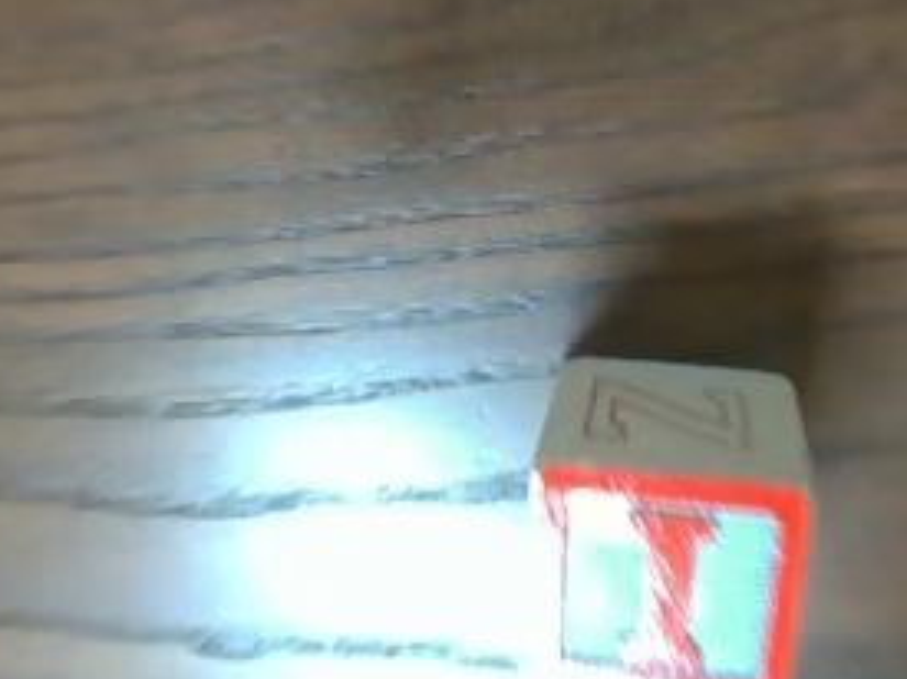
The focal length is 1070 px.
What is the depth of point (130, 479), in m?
0.160
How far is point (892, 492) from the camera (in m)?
0.138
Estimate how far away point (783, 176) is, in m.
0.128
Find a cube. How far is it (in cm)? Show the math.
Position in the image: (671, 482)
Edges: (548, 524), (807, 548)
Size in the image = sqrt((807 - 548)^2 + (548 - 524)^2) = 260 px
Real size: about 2.7 cm
Depth = focal length * real size / size in the image = 1070 * 2.7 / 260 = 11.1 cm
